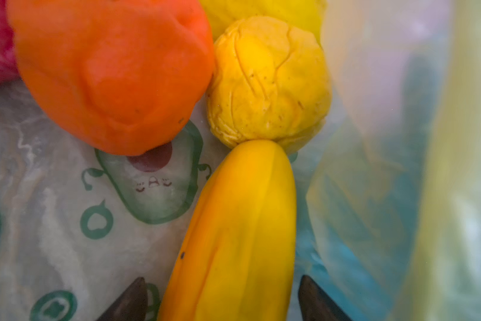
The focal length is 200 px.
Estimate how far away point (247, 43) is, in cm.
9.0
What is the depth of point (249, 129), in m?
0.09
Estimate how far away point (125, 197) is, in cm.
10.9
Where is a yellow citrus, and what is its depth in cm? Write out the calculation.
Position in the image: (268, 83)
Opposite edges: (264, 139), (276, 18)
Size in pixels = sqrt((276 - 264)^2 + (139 - 18)^2) = 122 px
Real size: about 5.6 cm
Depth = focal length * real size / size in pixels = 200 * 5.6 / 122 = 9.2 cm
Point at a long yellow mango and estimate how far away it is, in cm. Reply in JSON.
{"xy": [231, 246], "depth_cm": 7.4}
